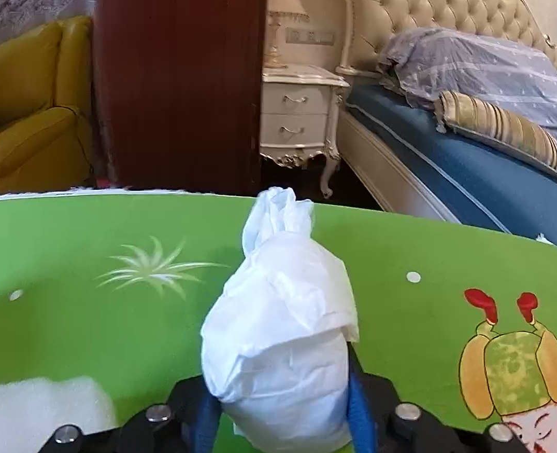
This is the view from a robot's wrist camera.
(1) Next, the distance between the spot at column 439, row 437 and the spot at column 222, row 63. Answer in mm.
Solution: About 524 mm
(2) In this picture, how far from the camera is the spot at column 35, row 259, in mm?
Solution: About 195 mm
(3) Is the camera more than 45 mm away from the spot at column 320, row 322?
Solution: Yes
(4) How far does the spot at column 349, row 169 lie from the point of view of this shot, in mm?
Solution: About 1645 mm
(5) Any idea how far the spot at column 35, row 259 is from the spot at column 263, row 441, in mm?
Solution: About 218 mm
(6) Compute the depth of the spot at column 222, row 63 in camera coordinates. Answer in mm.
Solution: About 459 mm
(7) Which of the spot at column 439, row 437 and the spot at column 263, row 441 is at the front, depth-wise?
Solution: The spot at column 439, row 437
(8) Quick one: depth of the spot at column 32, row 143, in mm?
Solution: About 775 mm
